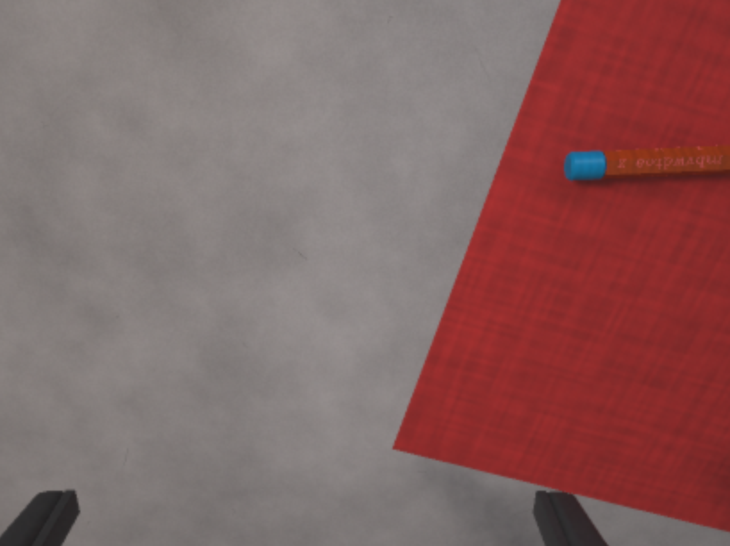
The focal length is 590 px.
How much further along its pointing direction must the tool tip go to reach the level of the pencil near 729,159 in centimetres? Digits only. -> 10.4
Report the distance the surface at 645,86 lies ahead of the fingertips along the gripper's heading. Give it in centimetres. Digits only. -> 11.6
Please give the horizontal and the vertical move that line up the jaws with the pencil near 729,159. Give it in centimetres. Digits only. Use signs: + is right and down. -> [15.0, -6.0]
